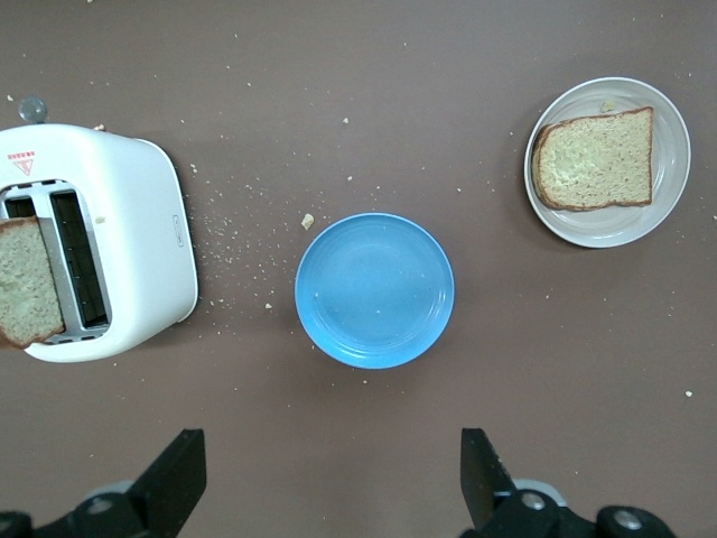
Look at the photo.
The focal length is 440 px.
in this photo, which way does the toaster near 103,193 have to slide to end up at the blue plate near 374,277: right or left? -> right
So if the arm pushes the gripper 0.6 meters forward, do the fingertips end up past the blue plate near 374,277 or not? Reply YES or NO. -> YES
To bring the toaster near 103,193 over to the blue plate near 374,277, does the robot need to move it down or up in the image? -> down
